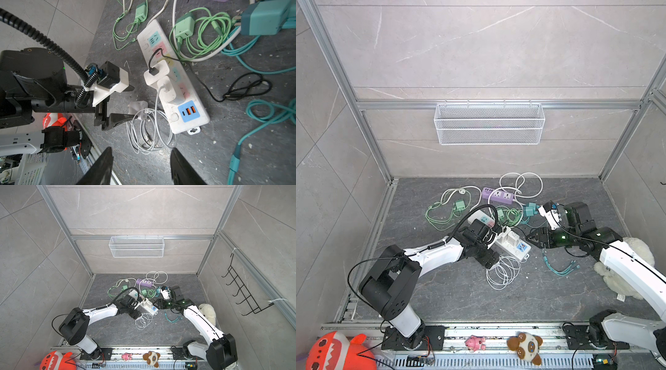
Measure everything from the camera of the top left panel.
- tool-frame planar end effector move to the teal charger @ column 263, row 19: 19 centimeters to the right; 11 centimeters up.
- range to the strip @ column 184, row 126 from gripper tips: 15 centimeters.
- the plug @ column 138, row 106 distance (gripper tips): 20 centimeters.
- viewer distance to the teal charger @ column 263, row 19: 16 centimeters.
